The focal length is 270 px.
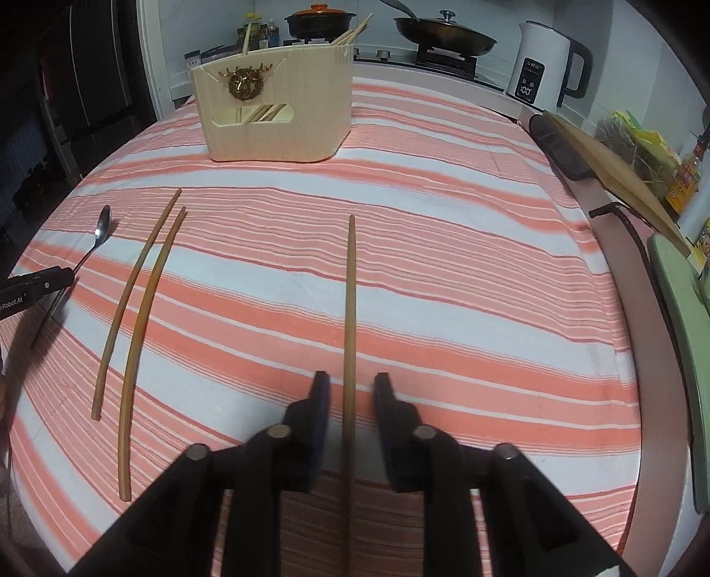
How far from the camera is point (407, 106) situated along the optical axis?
384mm

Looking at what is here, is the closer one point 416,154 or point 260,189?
point 260,189

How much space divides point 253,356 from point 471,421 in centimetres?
12.3

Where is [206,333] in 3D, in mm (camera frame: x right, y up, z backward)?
(-87, -16, -148)

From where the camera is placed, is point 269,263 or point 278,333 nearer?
point 278,333

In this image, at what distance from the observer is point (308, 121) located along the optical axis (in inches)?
8.52

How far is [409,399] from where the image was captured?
5.25 inches

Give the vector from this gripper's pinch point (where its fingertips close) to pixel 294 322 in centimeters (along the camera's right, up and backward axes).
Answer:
(-3.3, 2.8, -2.6)

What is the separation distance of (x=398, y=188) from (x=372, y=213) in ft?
0.152

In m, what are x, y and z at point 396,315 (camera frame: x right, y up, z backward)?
(0.027, -0.005, -0.159)

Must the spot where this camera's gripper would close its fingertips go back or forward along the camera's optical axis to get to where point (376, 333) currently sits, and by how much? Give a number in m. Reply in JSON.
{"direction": "forward", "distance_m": 0.024}

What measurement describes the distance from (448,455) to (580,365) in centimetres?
15.2

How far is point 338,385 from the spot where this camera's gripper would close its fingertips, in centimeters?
1.1

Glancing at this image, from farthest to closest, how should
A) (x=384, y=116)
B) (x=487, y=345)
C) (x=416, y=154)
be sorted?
1. (x=384, y=116)
2. (x=416, y=154)
3. (x=487, y=345)

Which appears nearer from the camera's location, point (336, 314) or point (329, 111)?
point (336, 314)

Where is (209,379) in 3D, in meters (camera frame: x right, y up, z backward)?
(-0.078, -0.040, -0.133)

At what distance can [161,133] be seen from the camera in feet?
1.151

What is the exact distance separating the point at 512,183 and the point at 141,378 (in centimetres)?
38.4

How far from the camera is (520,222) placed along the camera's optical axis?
0.212 meters

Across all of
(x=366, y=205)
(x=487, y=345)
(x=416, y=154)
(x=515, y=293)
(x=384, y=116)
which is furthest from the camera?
(x=384, y=116)

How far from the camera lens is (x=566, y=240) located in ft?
0.660

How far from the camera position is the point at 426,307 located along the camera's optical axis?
6.40 inches

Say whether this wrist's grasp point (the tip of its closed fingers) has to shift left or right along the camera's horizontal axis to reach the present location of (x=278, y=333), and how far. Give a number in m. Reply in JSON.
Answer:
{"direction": "left", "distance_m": 0.042}

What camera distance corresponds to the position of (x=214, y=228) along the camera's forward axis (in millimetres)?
196

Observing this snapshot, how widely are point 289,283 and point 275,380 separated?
0.062 m

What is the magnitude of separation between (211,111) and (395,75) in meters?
0.481

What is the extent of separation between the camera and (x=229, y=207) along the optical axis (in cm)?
21.0
